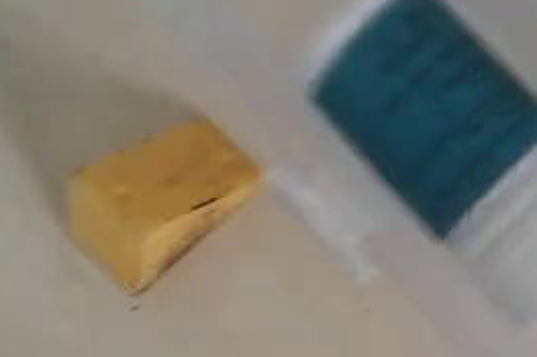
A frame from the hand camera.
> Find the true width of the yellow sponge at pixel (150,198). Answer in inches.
1.6 in
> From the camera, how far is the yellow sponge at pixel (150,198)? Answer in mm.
341 mm
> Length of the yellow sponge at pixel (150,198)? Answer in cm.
6.6 cm
